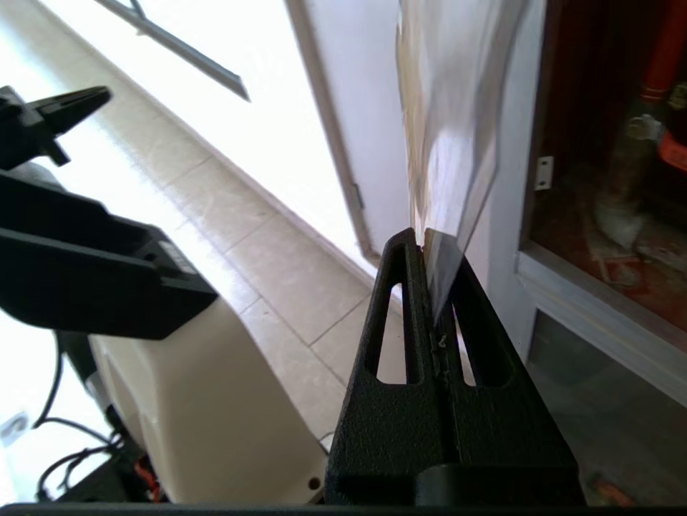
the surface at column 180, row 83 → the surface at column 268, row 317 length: 0.99 meters
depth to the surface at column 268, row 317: 1.53 meters
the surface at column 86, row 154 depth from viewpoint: 2.31 meters
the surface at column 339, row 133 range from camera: 1.12 meters
